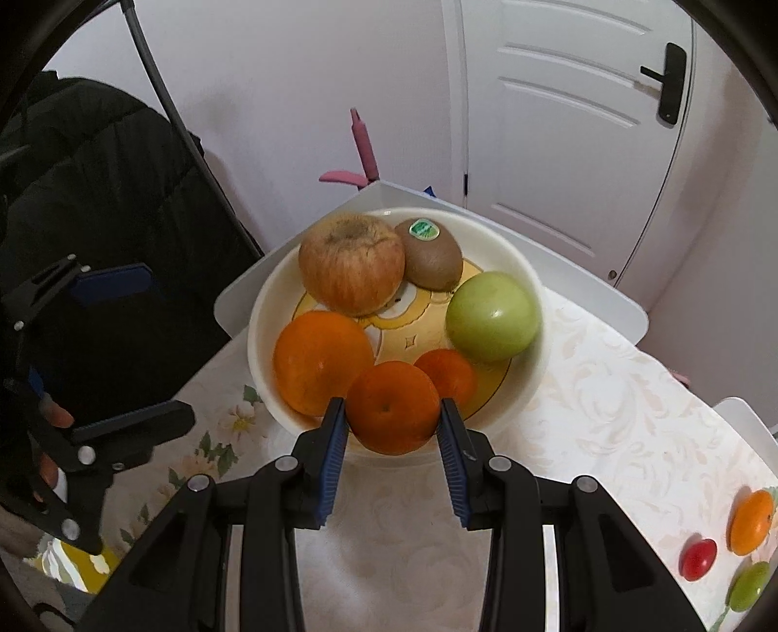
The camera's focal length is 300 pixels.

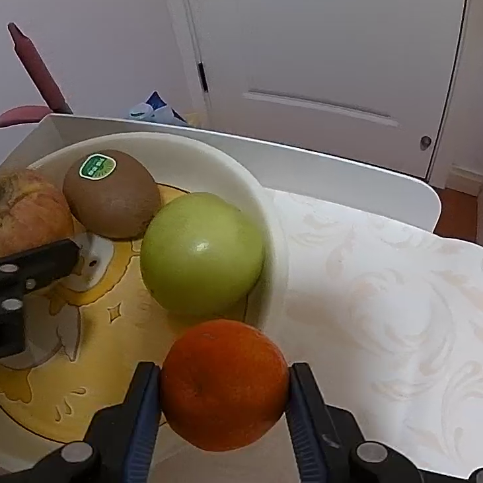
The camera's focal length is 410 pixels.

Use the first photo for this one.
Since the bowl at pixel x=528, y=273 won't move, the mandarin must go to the right in the image to meet it.
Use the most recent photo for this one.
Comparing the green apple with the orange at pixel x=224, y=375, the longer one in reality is the green apple.
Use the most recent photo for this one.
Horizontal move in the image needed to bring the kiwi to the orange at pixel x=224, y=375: right.
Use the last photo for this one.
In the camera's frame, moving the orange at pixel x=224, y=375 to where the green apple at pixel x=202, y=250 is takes 0.8 cm left, 3.7 cm up and 5.7 cm forward.
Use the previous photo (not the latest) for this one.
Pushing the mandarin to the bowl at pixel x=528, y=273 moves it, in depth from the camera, farther
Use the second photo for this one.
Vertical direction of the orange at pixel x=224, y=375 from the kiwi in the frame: down
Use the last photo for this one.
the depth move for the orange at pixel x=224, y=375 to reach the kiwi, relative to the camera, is farther
